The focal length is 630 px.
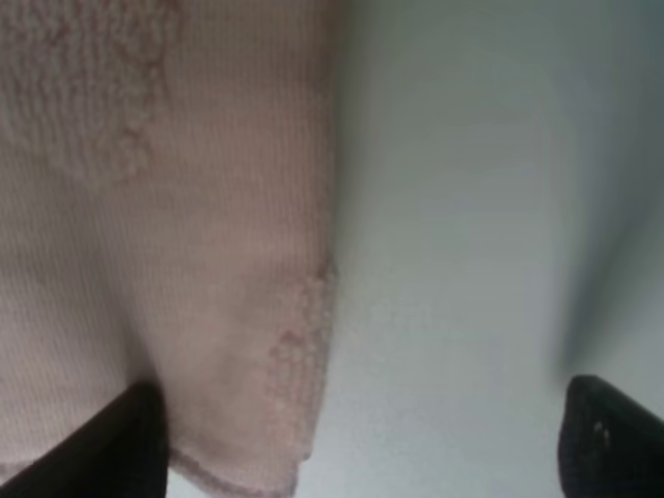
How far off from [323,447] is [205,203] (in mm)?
55

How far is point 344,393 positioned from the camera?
0.386 feet

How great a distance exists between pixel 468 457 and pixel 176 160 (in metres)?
0.081

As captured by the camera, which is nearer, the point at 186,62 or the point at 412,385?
the point at 186,62

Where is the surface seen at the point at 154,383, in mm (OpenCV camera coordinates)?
(-33, 23, 113)

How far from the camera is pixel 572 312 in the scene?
11.5cm

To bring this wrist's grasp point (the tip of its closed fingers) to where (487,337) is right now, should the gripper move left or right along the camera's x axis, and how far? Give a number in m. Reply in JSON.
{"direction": "right", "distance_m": 0.024}

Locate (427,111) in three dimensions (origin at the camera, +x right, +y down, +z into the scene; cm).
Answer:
(1.4, -2.2, 9.8)

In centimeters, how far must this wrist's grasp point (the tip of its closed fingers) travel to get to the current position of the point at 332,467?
1.3

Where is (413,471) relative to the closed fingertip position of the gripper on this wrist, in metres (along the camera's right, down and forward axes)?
(0.012, 0.013, 0.002)

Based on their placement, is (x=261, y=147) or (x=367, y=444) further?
(x=367, y=444)

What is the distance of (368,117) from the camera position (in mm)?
98

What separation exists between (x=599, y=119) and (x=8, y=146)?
0.089 m

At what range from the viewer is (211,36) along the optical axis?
0.085 metres

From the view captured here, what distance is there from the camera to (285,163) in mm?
94

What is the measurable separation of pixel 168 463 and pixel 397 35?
0.090 metres

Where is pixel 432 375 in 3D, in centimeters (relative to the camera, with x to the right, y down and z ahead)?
(1.8, 2.3, 11.8)

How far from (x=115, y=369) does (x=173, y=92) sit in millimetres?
50

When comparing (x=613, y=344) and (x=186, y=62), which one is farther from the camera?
(x=613, y=344)

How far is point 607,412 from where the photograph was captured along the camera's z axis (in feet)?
0.340

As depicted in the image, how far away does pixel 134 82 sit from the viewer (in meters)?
0.086

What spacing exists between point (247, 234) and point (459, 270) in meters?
0.037

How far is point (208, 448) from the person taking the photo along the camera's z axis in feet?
0.392

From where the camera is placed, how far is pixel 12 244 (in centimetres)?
9.4
